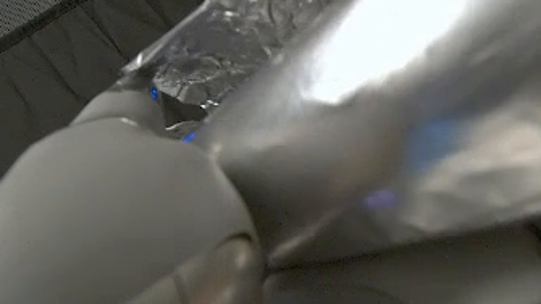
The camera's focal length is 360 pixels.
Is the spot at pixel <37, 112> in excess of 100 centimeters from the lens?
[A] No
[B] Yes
A
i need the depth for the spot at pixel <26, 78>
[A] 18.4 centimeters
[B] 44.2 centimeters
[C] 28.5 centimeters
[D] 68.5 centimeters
D
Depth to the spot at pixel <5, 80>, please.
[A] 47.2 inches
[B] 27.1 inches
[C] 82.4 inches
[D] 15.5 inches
B
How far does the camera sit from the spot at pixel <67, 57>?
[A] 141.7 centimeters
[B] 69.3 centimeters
B
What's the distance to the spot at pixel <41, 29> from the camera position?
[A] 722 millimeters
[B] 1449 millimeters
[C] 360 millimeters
A
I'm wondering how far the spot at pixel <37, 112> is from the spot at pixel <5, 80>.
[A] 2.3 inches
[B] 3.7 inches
B
